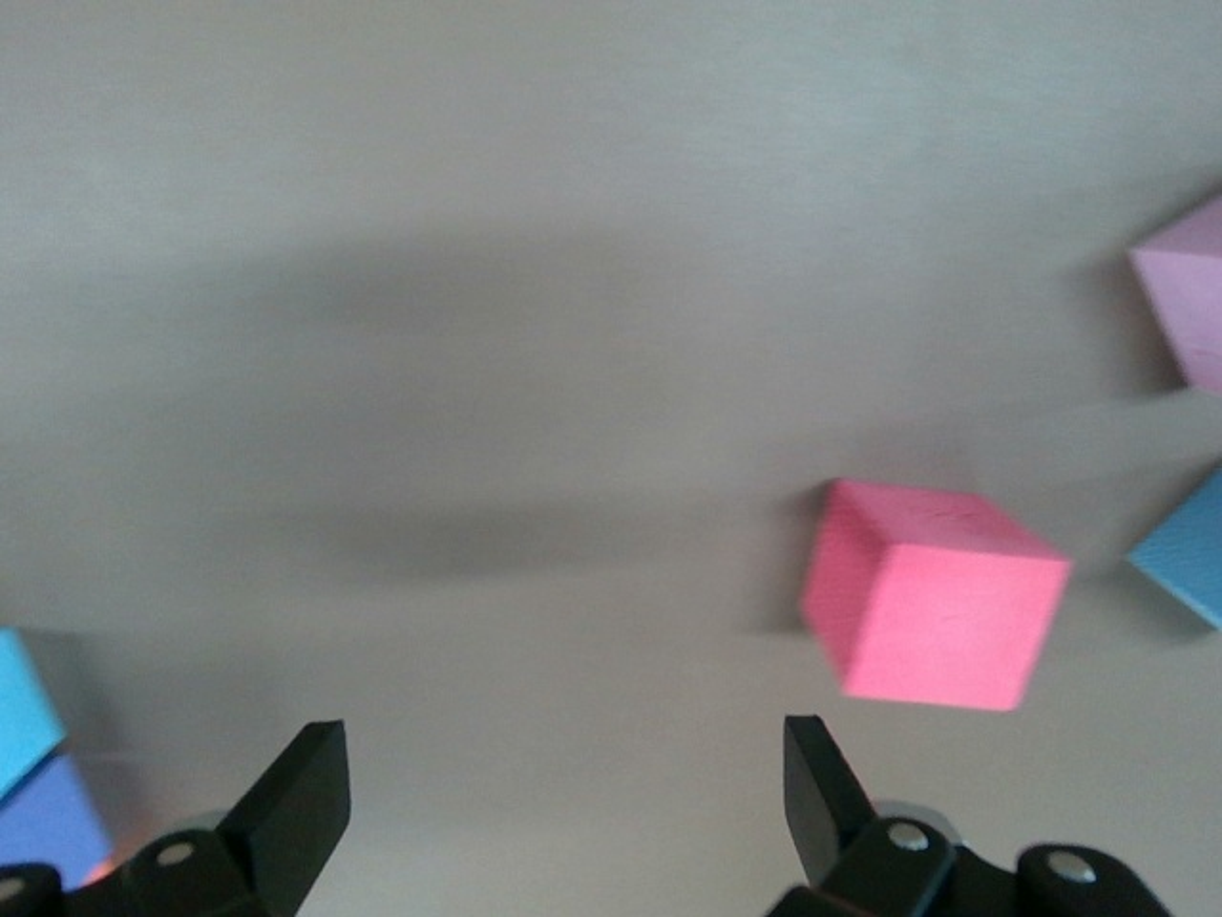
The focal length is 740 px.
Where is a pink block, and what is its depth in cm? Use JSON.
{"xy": [930, 597], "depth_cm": 24.8}
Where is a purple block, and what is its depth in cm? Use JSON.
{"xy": [48, 820], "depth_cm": 33.2}
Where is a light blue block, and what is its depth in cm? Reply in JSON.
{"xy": [31, 730], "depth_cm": 32.5}
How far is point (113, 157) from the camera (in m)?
0.252
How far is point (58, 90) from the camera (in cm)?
24.5
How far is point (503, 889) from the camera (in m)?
0.365
